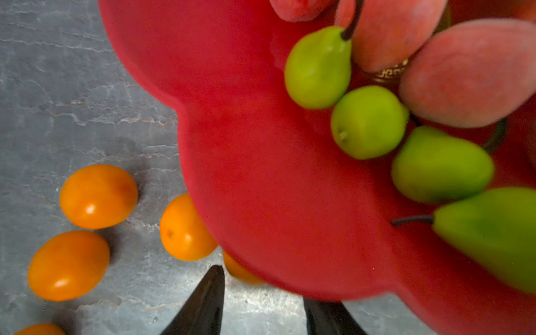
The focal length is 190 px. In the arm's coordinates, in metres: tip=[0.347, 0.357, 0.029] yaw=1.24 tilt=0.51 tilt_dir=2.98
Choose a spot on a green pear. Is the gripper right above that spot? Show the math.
Green pear: pixel (444, 169)
Going straight down, the gripper lands at: (266, 258)
Error right in the image ≈ 0.070 m
Error up in the image ≈ 0.049 m
Image right, in the arm's axes = (cos(yaw), sin(yaw)) = (cos(1.24), sin(1.24)) = (0.325, 0.946)
Image up, in the arm's axes = (-sin(yaw), cos(yaw)) = (-0.946, 0.325)
Move = error right × image right + error up × image up = 0.070 × (0.325, 0.946) + 0.049 × (-0.946, 0.325) = (-0.024, 0.082) m
New position = tip + move = (0.347, 0.357) + (-0.024, 0.082) = (0.323, 0.439) m
Length of the move = √((-0.024)² + 0.082²) = 0.085 m
Lined up (within 0.02 m)? 0.085 ≥ 0.02, so no
